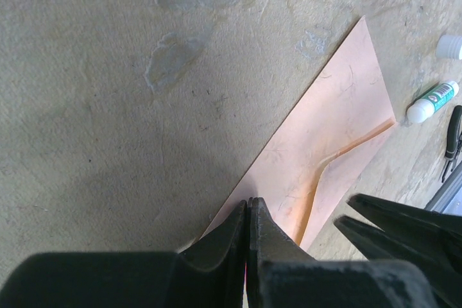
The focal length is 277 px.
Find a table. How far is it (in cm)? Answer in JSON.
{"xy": [86, 128], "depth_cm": 8.6}
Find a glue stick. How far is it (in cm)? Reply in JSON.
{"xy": [432, 101], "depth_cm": 25.5}
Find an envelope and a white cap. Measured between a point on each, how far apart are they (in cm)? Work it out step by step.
Envelope: pixel (336, 115), depth ≈ 18.0 cm
White cap: pixel (453, 47), depth ≈ 24.4 cm
Offset across the image ≈ 14.2 cm
Depth offset = 24.4 − 18.0 = 6.4 cm
Distance = √(offset across the image² + depth offset²) = √(14.2² + 6.4²) = 15.6 cm
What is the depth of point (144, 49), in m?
0.090
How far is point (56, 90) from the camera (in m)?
0.078
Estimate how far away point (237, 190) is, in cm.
14.3
